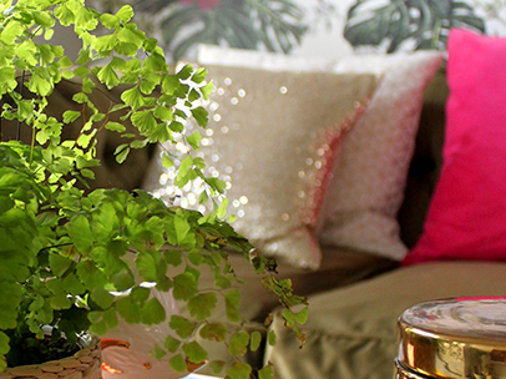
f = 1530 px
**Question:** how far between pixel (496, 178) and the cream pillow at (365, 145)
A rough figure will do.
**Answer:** 0.2 meters

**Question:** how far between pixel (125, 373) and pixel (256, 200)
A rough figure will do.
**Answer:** 0.9 meters

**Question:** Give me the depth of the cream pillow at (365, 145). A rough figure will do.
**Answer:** 2.3 meters

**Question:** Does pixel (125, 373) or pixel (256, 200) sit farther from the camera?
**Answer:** pixel (256, 200)

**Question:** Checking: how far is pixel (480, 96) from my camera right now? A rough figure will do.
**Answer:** 2.3 meters

